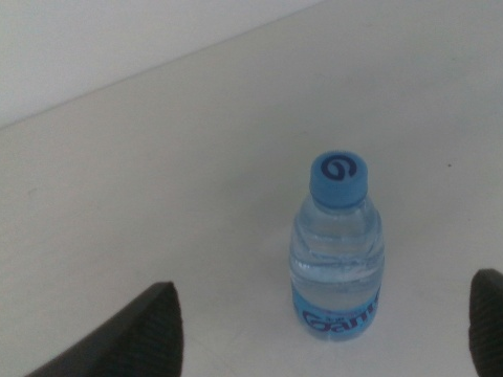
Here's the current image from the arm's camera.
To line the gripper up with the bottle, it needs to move 0.4 inches right.
